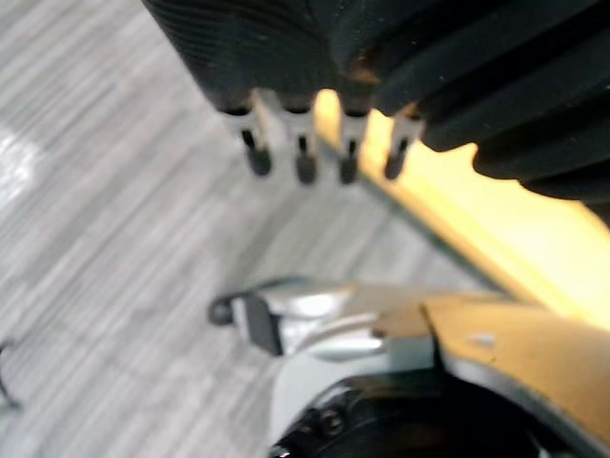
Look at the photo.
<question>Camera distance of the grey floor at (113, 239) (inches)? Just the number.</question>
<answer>19.4</answer>
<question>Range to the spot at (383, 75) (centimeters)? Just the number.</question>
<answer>6.5</answer>
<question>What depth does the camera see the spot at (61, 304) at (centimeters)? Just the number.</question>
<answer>46.5</answer>
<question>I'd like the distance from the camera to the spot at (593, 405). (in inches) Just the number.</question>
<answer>2.9</answer>
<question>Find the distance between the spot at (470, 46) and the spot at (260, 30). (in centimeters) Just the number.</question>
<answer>4.6</answer>
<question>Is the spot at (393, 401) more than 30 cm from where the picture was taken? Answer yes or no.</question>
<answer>No.</answer>
